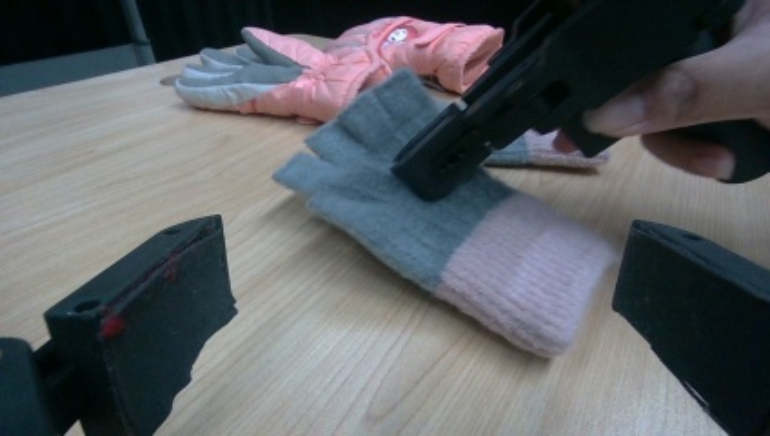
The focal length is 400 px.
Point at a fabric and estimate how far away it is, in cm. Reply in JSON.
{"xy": [509, 260], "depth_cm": 16.4}
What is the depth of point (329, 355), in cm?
15.0
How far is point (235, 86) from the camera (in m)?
0.328
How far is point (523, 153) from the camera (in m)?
0.269
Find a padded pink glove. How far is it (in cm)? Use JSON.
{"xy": [445, 51], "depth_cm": 37.0}
